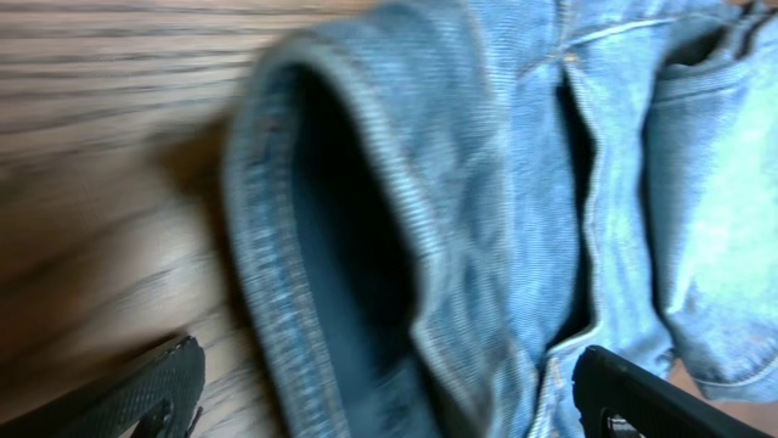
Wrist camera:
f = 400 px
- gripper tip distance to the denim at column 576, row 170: 0.127 metres
